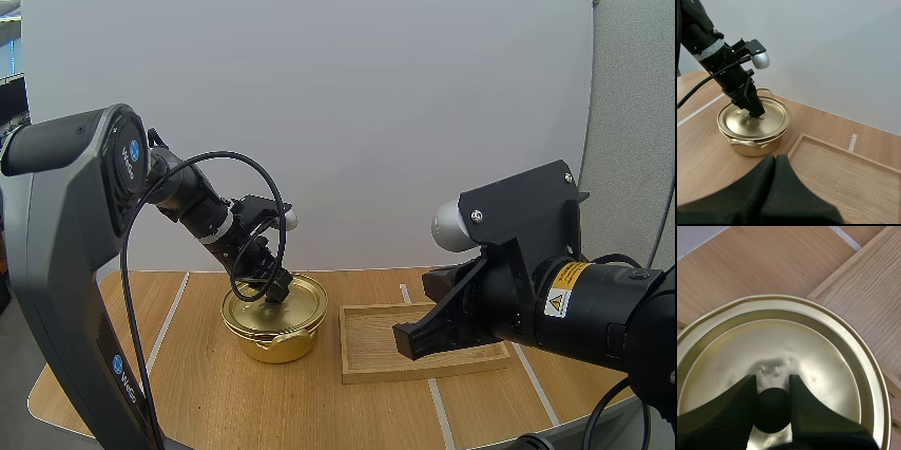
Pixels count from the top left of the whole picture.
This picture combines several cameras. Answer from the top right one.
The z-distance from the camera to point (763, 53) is 0.32 m.
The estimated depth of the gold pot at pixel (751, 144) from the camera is 0.36 m.
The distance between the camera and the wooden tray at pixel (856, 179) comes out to 0.38 m.
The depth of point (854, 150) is 0.46 m.
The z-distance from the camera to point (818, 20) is 0.44 m.
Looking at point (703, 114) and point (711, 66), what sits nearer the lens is point (711, 66).
